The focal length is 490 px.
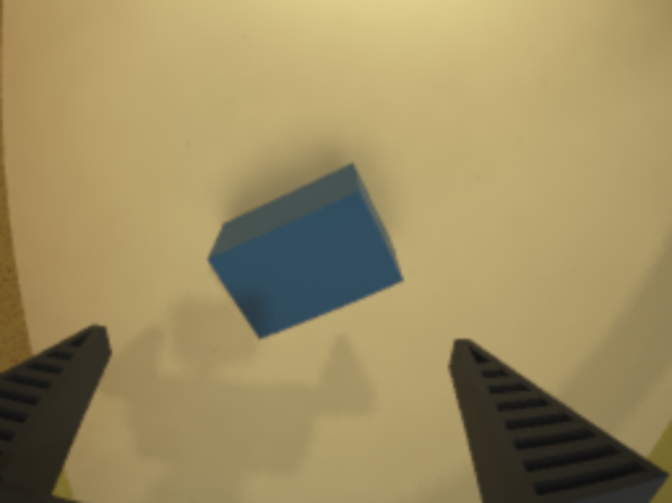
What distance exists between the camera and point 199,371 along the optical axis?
326mm

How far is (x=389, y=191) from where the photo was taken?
0.888 feet

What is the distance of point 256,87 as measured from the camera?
242mm

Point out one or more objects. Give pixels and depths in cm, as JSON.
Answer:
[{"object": "block", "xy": [306, 254], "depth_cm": 23.4}]

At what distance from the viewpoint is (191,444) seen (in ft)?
1.188

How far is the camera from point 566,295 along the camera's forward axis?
30.9 centimetres

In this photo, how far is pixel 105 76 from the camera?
23.6 cm

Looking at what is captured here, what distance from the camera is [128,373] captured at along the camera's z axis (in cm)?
32.8

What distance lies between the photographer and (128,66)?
0.234 m

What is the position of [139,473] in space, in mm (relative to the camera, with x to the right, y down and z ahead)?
(-168, 202, 383)

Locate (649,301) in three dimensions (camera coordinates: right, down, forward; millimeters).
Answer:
(234, 46, 317)
